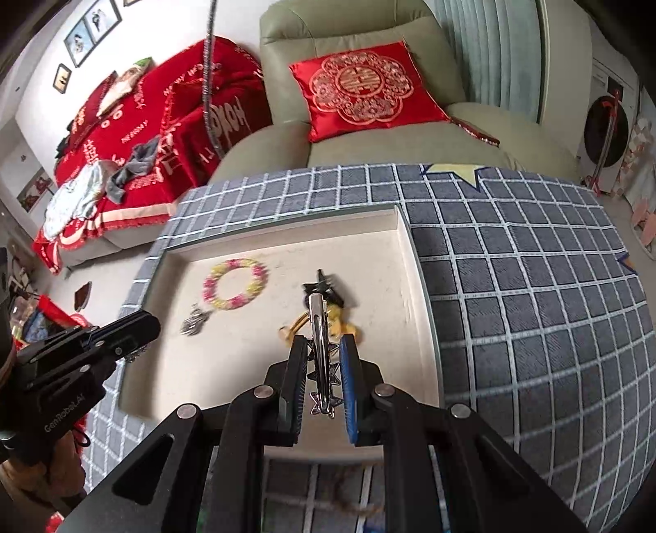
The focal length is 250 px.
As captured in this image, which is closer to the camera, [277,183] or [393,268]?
[393,268]

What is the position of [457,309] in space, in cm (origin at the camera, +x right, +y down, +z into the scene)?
(11.7, 2.5, 19.2)

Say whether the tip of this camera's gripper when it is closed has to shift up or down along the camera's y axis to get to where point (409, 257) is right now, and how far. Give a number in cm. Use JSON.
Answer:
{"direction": "up", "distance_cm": 5.7}

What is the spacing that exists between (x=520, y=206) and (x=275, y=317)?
31.8 cm

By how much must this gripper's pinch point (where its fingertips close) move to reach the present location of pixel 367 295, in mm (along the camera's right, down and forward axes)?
(40, -23, 89)

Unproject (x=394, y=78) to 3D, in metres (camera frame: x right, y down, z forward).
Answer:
(0.219, -0.601, 0.550)

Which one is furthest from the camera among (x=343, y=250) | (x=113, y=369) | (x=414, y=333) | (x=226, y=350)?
(x=343, y=250)

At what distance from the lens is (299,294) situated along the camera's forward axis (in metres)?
0.233

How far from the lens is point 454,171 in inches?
11.51

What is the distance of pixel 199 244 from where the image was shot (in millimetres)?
277

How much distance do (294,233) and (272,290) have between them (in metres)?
0.065

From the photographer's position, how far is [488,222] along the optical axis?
0.233 meters

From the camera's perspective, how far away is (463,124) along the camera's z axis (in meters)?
0.498

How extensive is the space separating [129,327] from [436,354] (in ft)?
0.666

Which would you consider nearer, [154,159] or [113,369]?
[113,369]

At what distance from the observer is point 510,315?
175 mm

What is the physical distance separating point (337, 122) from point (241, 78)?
81.0cm

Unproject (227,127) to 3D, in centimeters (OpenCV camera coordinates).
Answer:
(-37.0, -60.4, 82.0)

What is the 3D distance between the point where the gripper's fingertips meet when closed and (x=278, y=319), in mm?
102

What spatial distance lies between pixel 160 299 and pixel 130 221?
100.5 cm

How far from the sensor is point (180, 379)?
21.0 cm

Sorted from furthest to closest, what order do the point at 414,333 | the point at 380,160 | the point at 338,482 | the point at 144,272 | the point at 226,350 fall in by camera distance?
1. the point at 380,160
2. the point at 144,272
3. the point at 226,350
4. the point at 414,333
5. the point at 338,482

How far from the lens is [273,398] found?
2.83 inches

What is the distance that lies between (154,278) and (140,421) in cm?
17.4

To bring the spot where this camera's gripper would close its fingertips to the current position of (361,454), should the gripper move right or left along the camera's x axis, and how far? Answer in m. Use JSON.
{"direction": "right", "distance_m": 0.023}

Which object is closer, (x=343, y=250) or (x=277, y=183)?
(x=343, y=250)

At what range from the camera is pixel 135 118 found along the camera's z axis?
1023mm
